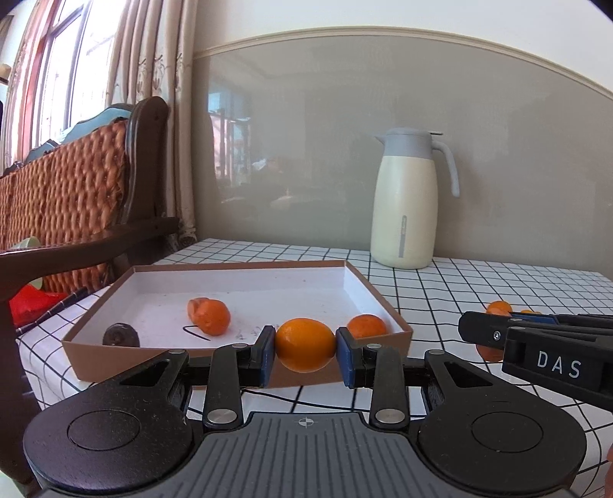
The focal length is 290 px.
### is the camera less than 160 millimeters away from pixel [379, 392]
1: No
2: Yes
2

### In this picture, how far from the camera is pixel [150, 303]?
1: 188 millimeters
2: 96 millimeters
3: 49 millimeters
4: 367 millimeters
4

### am i right that pixel [343, 292] is further from camera than pixel [280, 164]
1: No
2: Yes
1

### distance from camera to pixel [376, 111]?
1: 825 millimeters
2: 413 millimeters
3: 584 millimeters
3

### What's the 3D distance pixel [379, 392] to pixel [540, 169]?
1: 1633 millimeters
2: 764 millimeters
2

### From where this photo was taken, how far away is pixel [287, 33]?
1: 563 millimeters
2: 1091 millimeters
1

